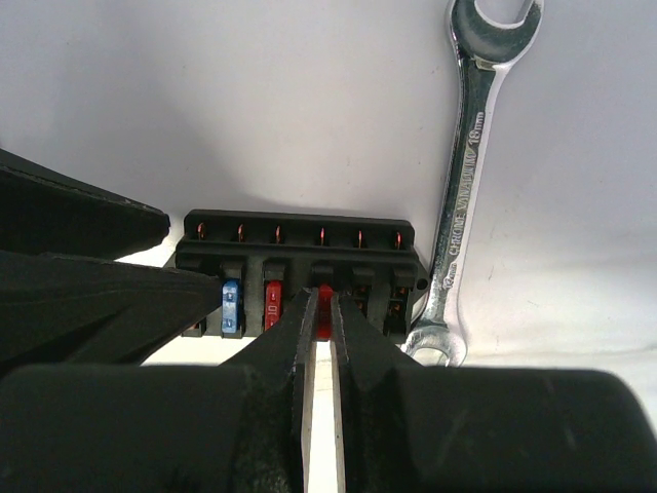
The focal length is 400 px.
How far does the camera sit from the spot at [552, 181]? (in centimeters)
From where the picture was taken, the spot at [552, 181] is about 16.9 centimeters away.
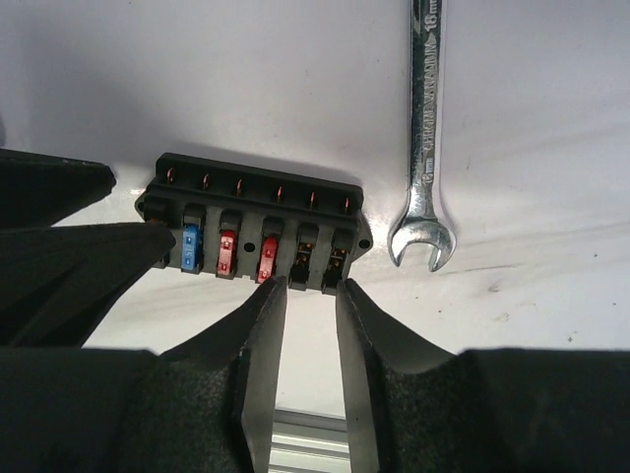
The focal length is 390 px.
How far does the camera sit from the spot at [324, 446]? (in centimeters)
From where the picture was taken, the spot at [324, 446] is about 29.6 centimeters away.
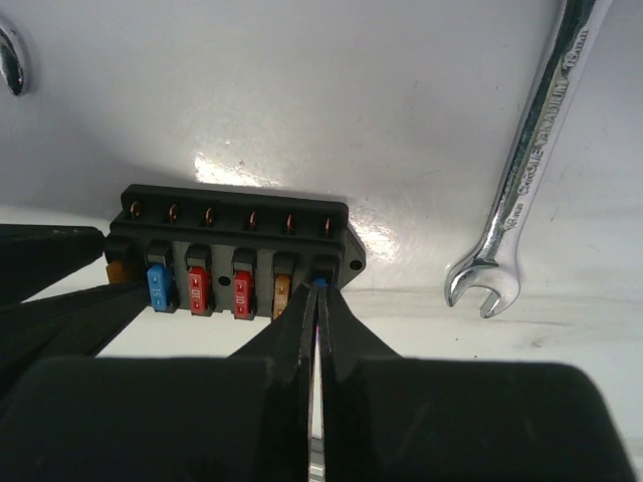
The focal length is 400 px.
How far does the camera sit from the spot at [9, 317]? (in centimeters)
From where the picture was taken, the spot at [9, 317] is about 11.1 centimeters away.
